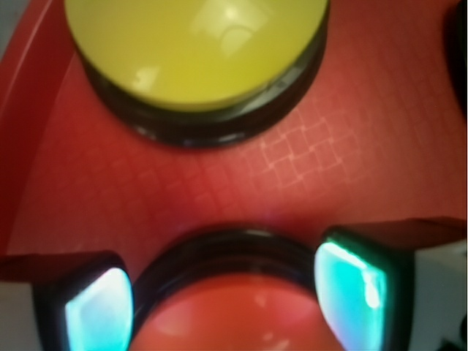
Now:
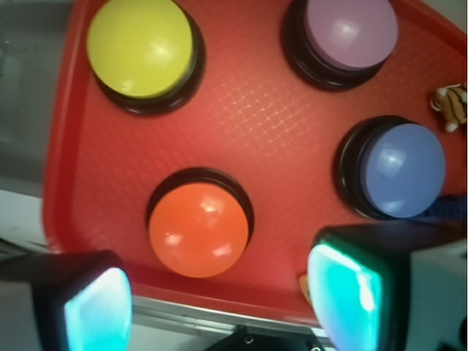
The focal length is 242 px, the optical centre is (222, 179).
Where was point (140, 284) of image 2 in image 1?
out of view
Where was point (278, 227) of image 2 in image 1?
out of view
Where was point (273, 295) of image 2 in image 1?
out of view
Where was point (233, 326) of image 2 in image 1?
out of view
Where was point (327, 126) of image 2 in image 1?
out of view
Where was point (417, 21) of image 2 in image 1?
out of view
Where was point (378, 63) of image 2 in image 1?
out of view
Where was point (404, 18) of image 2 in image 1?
out of view
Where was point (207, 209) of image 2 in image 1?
out of view
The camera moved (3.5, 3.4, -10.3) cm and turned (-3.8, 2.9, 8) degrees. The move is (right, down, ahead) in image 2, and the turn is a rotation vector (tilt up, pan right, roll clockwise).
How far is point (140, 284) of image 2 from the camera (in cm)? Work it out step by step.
Same point in image 1: out of view, so can't triangulate
Depth by eye ≈ 19.0 cm
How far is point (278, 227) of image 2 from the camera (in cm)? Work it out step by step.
Same point in image 1: out of view, so can't triangulate
Depth by eye ≈ 20.1 cm
